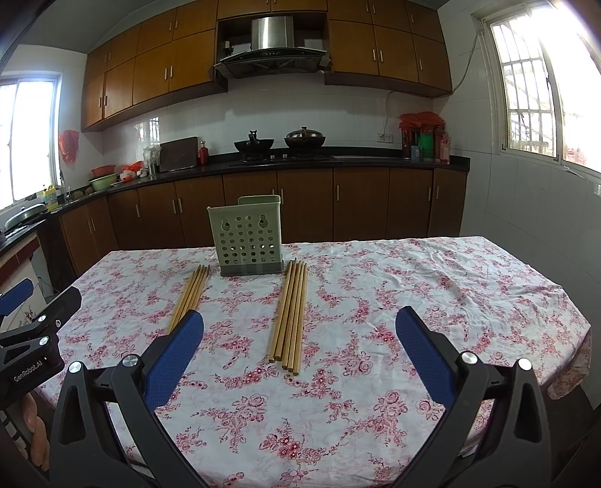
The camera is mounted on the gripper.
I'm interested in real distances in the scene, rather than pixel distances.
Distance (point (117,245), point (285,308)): 201.8 cm
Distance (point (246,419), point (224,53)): 224.1 cm
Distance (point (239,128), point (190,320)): 206.1 cm
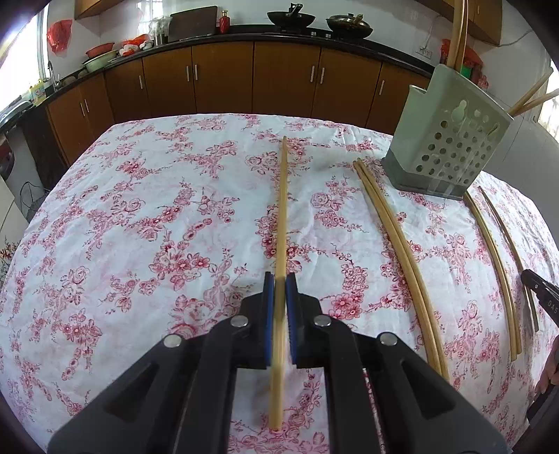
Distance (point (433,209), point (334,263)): 14.5 cm
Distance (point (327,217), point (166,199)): 13.3 cm
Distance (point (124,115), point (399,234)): 178.7 cm
